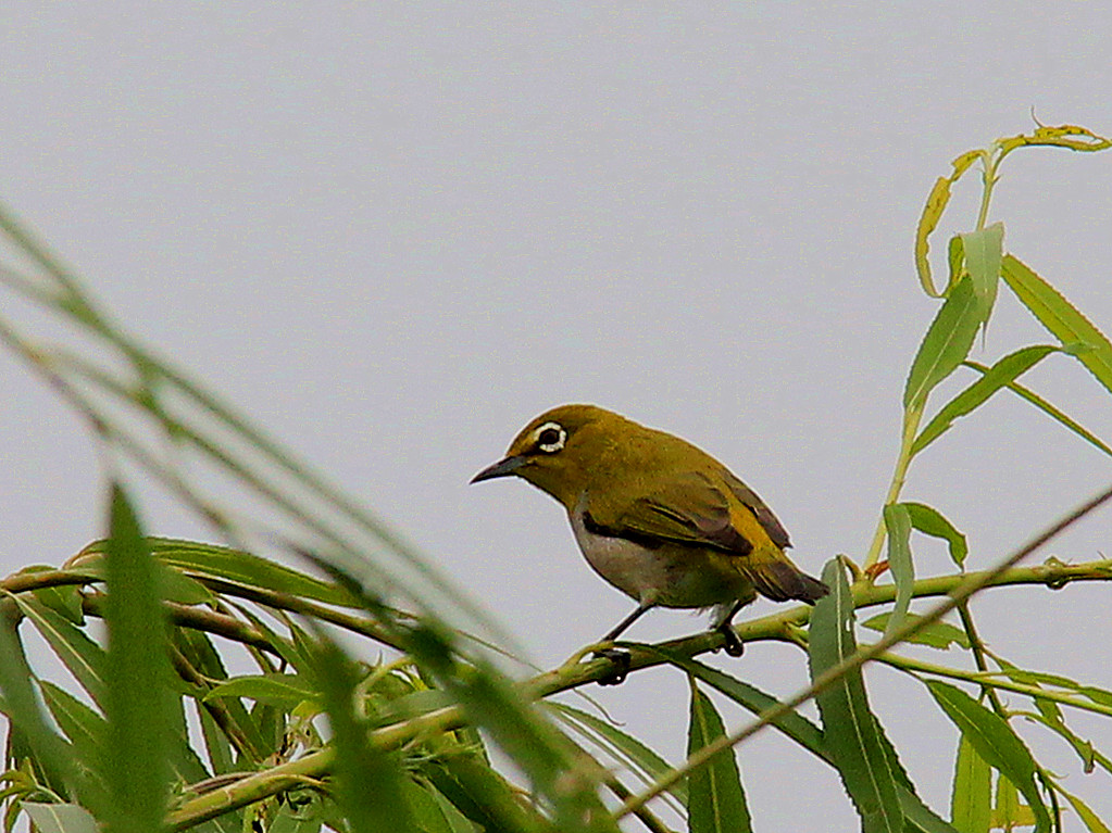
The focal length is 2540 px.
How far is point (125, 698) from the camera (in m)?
0.333
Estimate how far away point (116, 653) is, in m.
0.335
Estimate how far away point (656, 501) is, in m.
0.737
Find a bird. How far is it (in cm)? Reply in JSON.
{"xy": [656, 518], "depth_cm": 72.8}
